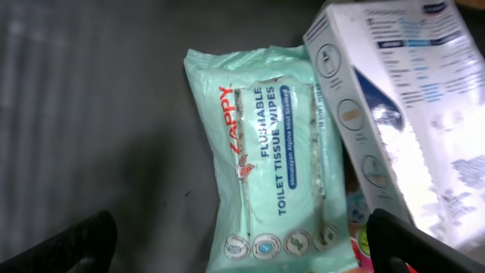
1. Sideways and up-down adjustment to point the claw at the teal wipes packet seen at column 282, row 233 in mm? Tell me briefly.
Adjust 21 millimetres right and 27 millimetres down.
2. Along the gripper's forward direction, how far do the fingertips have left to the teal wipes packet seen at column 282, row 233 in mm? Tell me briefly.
20 millimetres or so.
